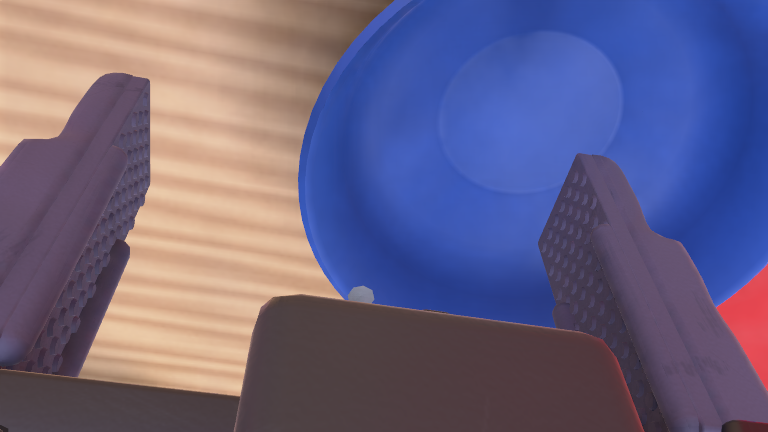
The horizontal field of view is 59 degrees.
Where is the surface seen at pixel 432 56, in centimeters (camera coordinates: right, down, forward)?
(1.4, -4.7, 19.8)

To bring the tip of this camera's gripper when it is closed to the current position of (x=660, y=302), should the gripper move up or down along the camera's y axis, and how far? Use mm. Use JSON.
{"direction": "down", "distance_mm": 26}

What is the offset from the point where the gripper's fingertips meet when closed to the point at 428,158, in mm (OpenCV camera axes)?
(20, -8, 65)

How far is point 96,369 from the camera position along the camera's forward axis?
11.69 inches

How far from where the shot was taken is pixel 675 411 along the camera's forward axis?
0.328 ft

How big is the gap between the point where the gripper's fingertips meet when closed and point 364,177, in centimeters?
5.6

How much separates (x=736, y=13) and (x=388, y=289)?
0.123m

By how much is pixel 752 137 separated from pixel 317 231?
12.8cm

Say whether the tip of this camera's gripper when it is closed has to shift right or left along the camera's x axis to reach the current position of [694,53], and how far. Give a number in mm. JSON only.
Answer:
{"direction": "right", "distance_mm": 94}

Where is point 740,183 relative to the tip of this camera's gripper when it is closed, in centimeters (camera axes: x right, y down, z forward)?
(11.2, 0.1, 4.5)

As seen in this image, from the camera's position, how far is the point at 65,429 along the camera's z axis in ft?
0.216

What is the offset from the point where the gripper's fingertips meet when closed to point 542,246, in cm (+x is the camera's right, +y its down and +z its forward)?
(4.4, 1.9, 0.8)

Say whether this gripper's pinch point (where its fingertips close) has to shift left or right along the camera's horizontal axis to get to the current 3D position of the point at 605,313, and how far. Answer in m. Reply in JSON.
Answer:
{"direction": "right", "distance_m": 0.047}

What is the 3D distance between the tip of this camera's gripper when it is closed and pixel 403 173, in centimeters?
6.5

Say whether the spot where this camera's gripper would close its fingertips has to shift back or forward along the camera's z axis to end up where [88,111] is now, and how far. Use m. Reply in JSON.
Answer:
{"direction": "back", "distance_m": 0.030}

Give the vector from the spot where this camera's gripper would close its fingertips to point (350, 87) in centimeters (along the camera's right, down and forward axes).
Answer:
(-0.4, -2.3, 2.1)

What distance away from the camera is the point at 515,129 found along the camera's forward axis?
0.720ft

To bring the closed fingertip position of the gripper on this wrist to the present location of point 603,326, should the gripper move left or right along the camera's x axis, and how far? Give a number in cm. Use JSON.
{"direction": "right", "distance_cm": 4.7}

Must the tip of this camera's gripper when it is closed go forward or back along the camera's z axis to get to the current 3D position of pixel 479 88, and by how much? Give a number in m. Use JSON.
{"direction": "forward", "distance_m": 0.053}

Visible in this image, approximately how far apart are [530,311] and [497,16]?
100 millimetres
